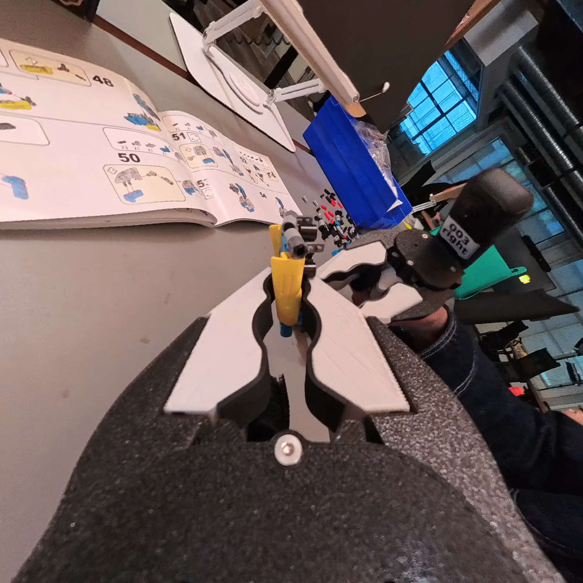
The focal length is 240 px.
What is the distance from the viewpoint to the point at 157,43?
0.301m

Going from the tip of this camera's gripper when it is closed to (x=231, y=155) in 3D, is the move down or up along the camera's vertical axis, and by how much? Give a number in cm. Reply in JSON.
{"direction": "up", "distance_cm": 14.7}

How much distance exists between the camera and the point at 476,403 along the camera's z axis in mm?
312

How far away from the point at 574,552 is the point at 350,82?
614 millimetres

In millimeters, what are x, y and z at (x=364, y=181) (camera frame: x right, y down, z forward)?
(156, -235, 522)

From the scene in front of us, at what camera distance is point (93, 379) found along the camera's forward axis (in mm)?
118

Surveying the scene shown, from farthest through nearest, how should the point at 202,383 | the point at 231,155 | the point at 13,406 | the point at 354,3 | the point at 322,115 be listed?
1. the point at 322,115
2. the point at 354,3
3. the point at 231,155
4. the point at 13,406
5. the point at 202,383

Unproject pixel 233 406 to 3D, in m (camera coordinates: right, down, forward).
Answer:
(-0.015, 0.031, 0.065)

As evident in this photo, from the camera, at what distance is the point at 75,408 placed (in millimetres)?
110

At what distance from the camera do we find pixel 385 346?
8.2 centimetres

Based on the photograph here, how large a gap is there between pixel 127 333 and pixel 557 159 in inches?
255.90

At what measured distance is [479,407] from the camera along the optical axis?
1.022ft

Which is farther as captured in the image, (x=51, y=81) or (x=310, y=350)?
(x=51, y=81)

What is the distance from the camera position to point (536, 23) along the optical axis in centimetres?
357.5

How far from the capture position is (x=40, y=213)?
0.410 ft

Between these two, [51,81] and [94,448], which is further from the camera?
[51,81]

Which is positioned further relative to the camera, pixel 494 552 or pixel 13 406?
pixel 13 406

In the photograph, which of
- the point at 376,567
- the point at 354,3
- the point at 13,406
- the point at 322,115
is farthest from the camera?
the point at 322,115

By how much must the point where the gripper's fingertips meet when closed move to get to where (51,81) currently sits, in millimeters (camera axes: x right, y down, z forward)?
(-152, -118, 2)

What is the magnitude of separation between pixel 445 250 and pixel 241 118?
354 mm

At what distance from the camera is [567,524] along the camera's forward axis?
24.2cm

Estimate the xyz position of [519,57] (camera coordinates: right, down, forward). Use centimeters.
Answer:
(362.1, -372.3, 388.7)

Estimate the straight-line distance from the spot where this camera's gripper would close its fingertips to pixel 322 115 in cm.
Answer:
55.2

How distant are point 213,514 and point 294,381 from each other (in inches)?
6.88

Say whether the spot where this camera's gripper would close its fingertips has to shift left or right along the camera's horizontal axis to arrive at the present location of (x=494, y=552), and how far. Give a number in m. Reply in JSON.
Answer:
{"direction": "right", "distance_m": 0.032}

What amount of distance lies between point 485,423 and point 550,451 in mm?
77

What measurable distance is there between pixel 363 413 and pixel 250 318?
0.163 feet
